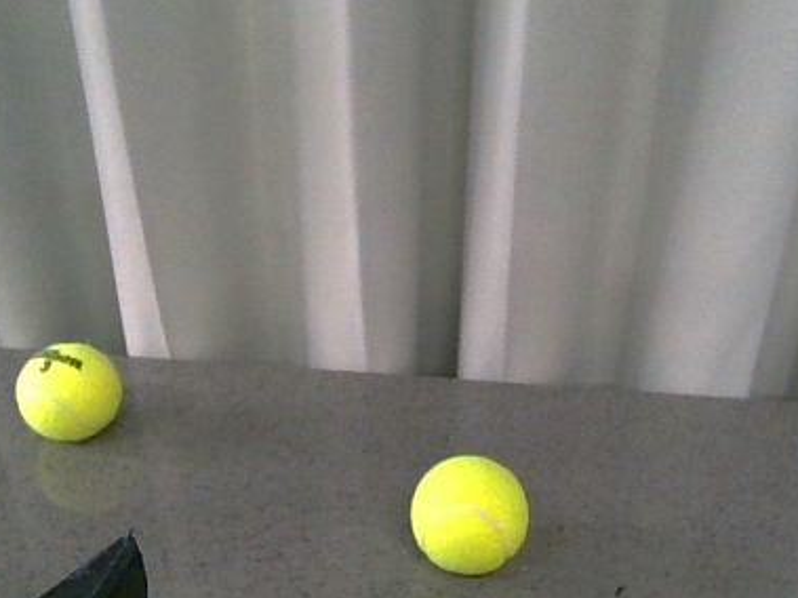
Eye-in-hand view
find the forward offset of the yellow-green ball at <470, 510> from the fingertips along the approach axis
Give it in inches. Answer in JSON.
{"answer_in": 11.1}

